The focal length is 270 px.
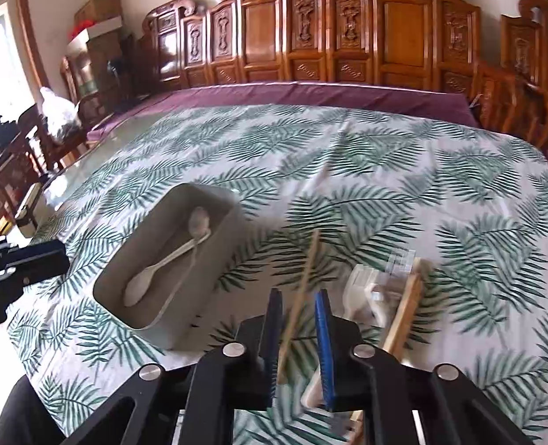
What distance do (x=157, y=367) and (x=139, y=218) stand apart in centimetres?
41.0

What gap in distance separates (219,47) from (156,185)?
1.213m

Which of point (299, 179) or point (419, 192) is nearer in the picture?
point (419, 192)

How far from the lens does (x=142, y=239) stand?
0.334 meters

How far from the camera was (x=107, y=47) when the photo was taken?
138.1 centimetres

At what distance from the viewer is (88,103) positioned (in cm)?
135.1

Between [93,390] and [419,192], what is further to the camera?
[419,192]

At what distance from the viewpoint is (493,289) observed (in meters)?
0.227

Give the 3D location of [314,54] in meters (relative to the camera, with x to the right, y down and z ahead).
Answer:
(0.172, -0.795, 1.098)

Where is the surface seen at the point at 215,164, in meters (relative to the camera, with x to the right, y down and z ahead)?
(-0.112, -0.111, 0.505)

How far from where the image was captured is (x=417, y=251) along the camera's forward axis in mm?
289

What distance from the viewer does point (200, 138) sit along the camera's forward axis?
0.605m

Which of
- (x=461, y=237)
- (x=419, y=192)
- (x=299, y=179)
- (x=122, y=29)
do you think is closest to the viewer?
(x=461, y=237)

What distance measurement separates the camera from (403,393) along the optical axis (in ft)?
0.186

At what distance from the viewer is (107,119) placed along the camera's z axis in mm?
1386

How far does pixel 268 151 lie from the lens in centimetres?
50.3

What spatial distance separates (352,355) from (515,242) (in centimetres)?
35.2

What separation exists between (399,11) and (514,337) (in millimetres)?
1243

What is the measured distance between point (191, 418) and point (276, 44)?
144.2cm

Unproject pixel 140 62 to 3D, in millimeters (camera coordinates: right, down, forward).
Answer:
(-1011, -1173, 1579)

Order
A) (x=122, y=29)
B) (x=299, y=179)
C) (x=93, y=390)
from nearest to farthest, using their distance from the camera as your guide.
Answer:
(x=93, y=390), (x=299, y=179), (x=122, y=29)

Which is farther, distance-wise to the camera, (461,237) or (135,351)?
(461,237)

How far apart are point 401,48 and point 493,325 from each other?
116.0cm
